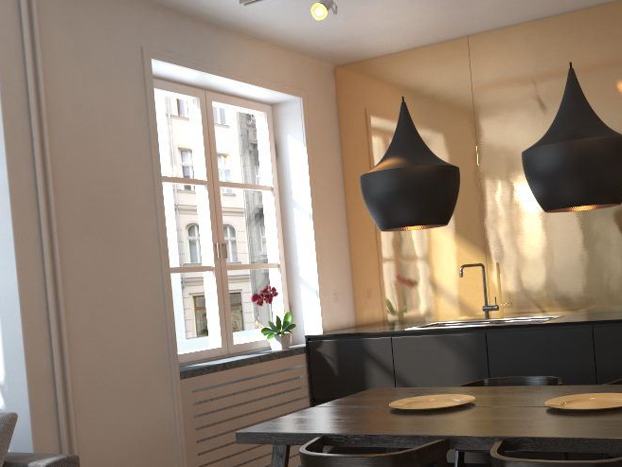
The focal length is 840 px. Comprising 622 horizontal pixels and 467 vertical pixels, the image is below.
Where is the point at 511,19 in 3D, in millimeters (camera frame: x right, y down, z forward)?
(1279, -1359, 5356)

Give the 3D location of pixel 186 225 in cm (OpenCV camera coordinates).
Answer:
(-730, -40, 5013)

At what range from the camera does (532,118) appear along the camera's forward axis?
212 inches

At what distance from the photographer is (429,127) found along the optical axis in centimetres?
580

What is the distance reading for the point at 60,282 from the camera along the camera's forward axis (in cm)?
391

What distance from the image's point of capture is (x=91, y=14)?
432 cm

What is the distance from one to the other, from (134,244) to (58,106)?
768 millimetres

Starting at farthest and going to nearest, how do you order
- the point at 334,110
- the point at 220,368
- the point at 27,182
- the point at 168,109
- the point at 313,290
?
1. the point at 168,109
2. the point at 334,110
3. the point at 313,290
4. the point at 220,368
5. the point at 27,182

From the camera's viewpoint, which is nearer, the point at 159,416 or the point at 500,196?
the point at 159,416

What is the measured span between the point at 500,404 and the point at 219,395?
201 centimetres

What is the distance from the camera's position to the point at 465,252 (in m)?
5.64

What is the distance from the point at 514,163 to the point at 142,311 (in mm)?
2601

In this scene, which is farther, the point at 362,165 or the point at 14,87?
the point at 362,165

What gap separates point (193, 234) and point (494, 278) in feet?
149

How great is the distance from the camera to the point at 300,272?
5.81 meters

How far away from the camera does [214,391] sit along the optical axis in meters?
4.73

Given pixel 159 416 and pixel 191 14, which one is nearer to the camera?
pixel 159 416

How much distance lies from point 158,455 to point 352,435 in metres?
1.75

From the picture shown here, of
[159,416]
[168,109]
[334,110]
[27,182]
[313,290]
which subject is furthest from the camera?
[168,109]

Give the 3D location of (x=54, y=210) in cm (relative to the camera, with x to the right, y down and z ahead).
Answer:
(-116, -10, 393)

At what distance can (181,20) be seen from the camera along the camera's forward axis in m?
4.88

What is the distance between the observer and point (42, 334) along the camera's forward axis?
3.83 m

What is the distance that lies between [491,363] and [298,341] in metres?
1.54
